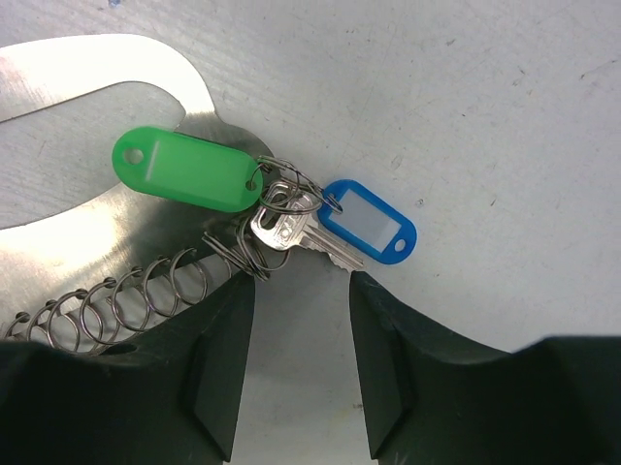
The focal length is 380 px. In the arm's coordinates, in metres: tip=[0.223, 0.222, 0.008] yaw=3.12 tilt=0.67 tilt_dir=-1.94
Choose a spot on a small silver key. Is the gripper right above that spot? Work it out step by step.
Small silver key: pixel (294, 230)
Where the gripper would land: (297, 274)
Gap right in the image ≈ -0.002 m
Gap up in the image ≈ 0.019 m
Image right, in the arm's axes = (cos(yaw), sin(yaw)) = (cos(3.12), sin(3.12)) = (-1.000, 0.022)
Image up, in the arm's axes = (-sin(yaw), cos(yaw)) = (-0.022, -1.000)
Move = gap right × image right + gap up × image up = -0.002 × (-1.000, 0.022) + 0.019 × (-0.022, -1.000) = (0.002, -0.019) m
Target = tip + move = (0.223, 0.222) + (0.002, -0.019) = (0.225, 0.203) m
Distance to move = √(0.002² + (-0.019)²) = 0.019 m
Lined up (within 0.02 m)? 0.019 < 0.02, so yes
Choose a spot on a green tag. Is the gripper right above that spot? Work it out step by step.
Green tag: pixel (165, 164)
Where the gripper would land: (297, 274)
Gap right in the image ≈ -0.047 m
Gap up in the image ≈ 0.045 m
Image right, in the arm's axes = (cos(yaw), sin(yaw)) = (cos(3.12), sin(3.12)) = (-1.000, 0.022)
Image up, in the arm's axes = (-sin(yaw), cos(yaw)) = (-0.022, -1.000)
Move = gap right × image right + gap up × image up = -0.047 × (-1.000, 0.022) + 0.045 × (-0.022, -1.000) = (0.046, -0.046) m
Target = tip + move = (0.223, 0.222) + (0.046, -0.046) = (0.269, 0.176) m
Distance to move = √(0.046² + (-0.046)²) = 0.065 m
Lined up (within 0.02 m)? 0.065 ≥ 0.02, so no
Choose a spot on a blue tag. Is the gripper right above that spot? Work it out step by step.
Blue tag: pixel (370, 223)
Where the gripper would land: (297, 274)
Gap right in the image ≈ 0.030 m
Gap up in the image ≈ 0.020 m
Image right, in the arm's axes = (cos(yaw), sin(yaw)) = (cos(3.12), sin(3.12)) = (-1.000, 0.022)
Image up, in the arm's axes = (-sin(yaw), cos(yaw)) = (-0.022, -1.000)
Move = gap right × image right + gap up × image up = 0.030 × (-1.000, 0.022) + 0.020 × (-0.022, -1.000) = (-0.030, -0.019) m
Target = tip + move = (0.223, 0.222) + (-0.030, -0.019) = (0.193, 0.203) m
Distance to move = √((-0.030)² + (-0.019)²) = 0.036 m
Lined up (within 0.02 m)? 0.036 ≥ 0.02, so no
